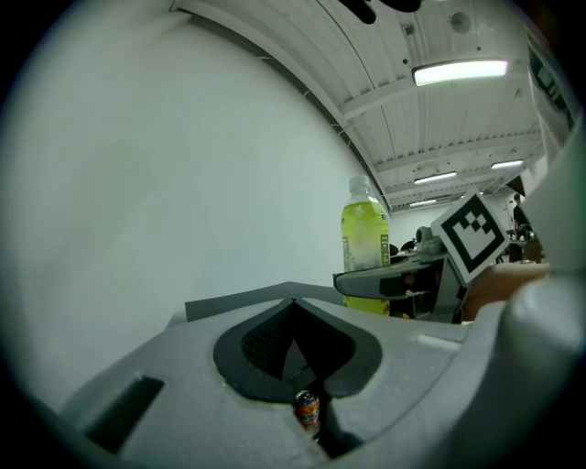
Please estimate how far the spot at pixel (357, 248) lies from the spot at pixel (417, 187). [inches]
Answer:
Looks like 210.1 inches.
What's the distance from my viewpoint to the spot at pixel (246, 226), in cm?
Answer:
It's about 52.3 centimetres away.
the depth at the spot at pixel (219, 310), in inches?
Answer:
Somewhere near 10.7 inches.
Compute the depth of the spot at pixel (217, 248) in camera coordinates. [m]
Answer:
Roughly 0.427 metres from the viewpoint.
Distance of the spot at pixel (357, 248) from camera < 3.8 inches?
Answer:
No.
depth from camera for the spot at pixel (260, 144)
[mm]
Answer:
Estimated at 626 millimetres.
